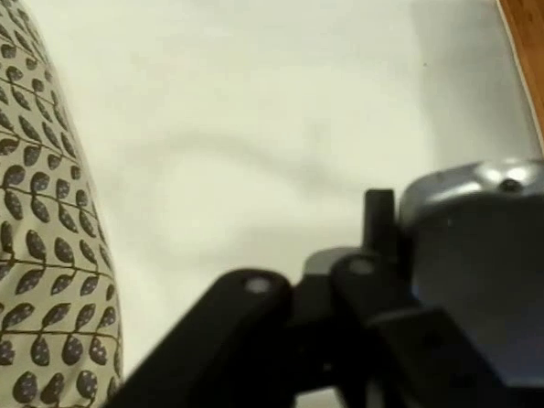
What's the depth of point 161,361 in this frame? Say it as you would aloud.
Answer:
ten centimetres
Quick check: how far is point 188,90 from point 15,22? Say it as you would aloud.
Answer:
thirteen centimetres
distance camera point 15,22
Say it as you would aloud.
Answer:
fifty-two centimetres
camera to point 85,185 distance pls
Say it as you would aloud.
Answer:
fifty centimetres
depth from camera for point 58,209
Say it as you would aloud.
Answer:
forty-six centimetres
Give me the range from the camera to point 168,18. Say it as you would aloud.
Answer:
sixty centimetres
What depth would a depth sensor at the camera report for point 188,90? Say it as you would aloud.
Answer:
fifty-seven centimetres
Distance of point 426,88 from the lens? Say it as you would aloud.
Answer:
fifty-seven centimetres
